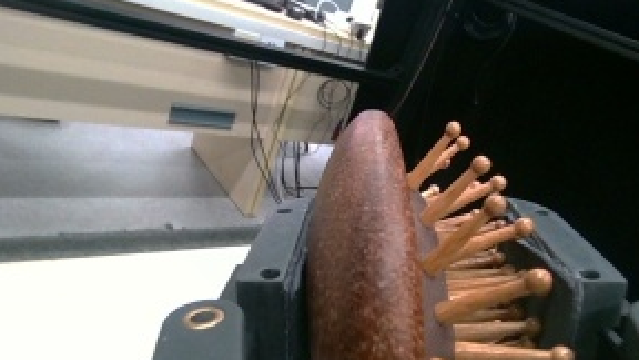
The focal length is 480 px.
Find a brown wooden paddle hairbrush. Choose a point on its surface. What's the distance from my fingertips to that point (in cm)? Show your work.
Where the fingertips would meet: pixel (401, 241), depth ≈ 11.4 cm
Brown wooden paddle hairbrush: pixel (402, 336), depth ≈ 6.8 cm
Forward = object depth - fingertip depth = 6.8 - 11.4 = -4.6 cm
Right of the fingertips ≈ -0.4 cm
Down from the fingertips ≈ 1.1 cm
Distance = √(forward² + right² + down²) = √((-4.6)² + (-0.4)² + 1.1²) = 4.7 cm
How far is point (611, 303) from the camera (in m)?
0.079
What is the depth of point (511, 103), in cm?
142.1
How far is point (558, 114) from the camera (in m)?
1.303
